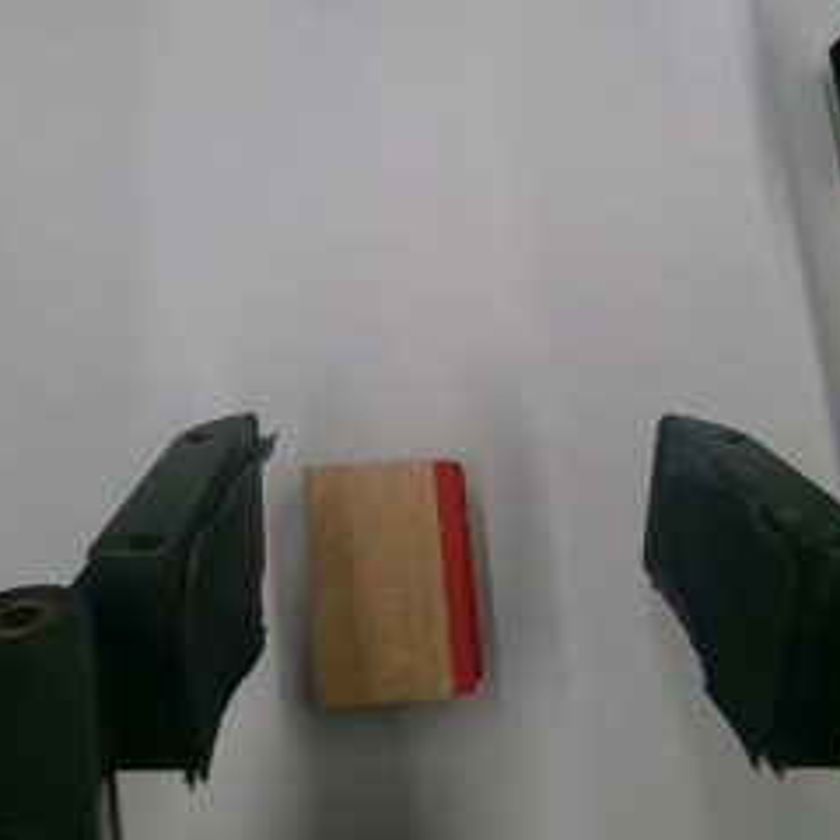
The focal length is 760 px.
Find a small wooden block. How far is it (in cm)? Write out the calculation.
Location: (397, 652)
Endpoints: (386, 467), (400, 701)
Span in the image = sqrt((400 - 386)^2 + (701 - 467)^2) = 234 px
Actual span ≈ 3.5 cm
Depth = focal length * actual span / span in the image = 760 * 3.5 / 234 = 11.4 cm
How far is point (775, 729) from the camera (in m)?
0.073
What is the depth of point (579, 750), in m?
0.126
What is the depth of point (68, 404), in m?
0.134
